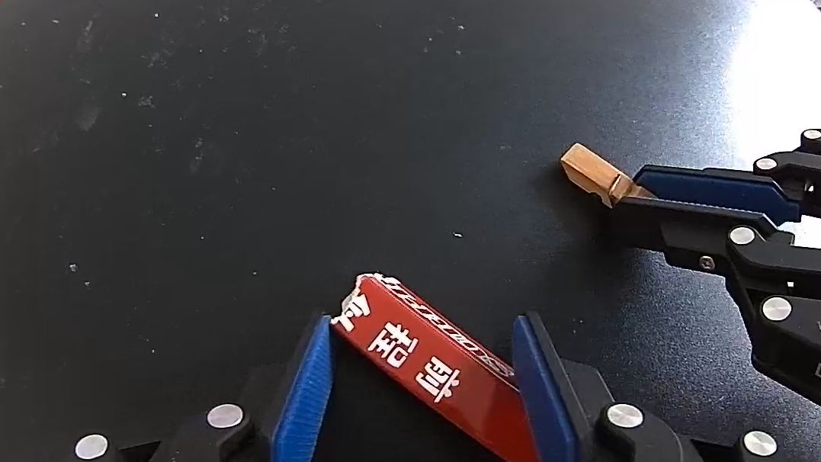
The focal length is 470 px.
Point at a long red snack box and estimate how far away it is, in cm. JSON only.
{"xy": [468, 386], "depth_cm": 10.6}
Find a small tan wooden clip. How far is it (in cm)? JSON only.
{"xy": [595, 175], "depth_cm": 15.0}
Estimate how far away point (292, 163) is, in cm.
14.9
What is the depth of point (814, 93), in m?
0.214
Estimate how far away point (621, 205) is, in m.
0.140
